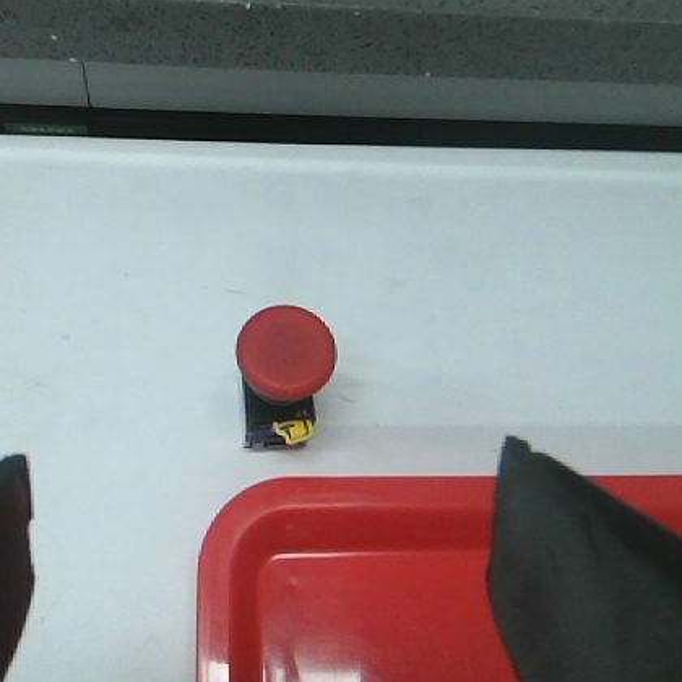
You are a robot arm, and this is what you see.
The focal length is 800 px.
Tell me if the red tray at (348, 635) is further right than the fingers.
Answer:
yep
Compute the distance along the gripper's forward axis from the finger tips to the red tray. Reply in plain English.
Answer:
The forward distance from the fingertips along the gripper's axis to the red tray is 16.0 centimeters.
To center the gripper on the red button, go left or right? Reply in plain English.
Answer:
From the hand's current position, the red button is to the right.
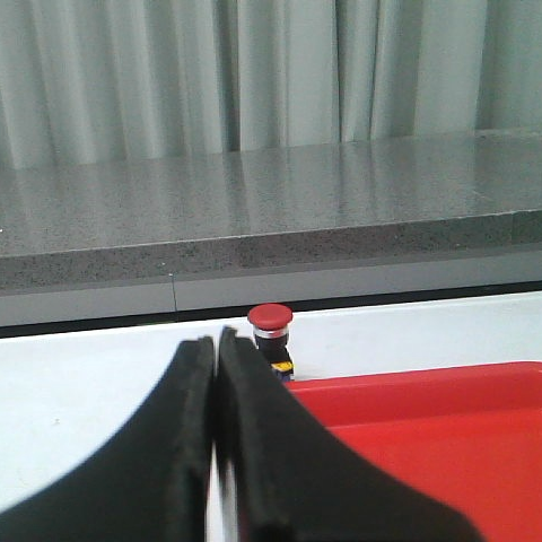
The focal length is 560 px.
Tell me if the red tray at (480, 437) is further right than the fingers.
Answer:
yep
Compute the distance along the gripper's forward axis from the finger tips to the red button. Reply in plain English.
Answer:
The forward distance from the fingertips along the gripper's axis to the red button is 32.1 centimeters.
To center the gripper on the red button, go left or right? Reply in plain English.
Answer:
From the hand's current position, the red button is to the right.
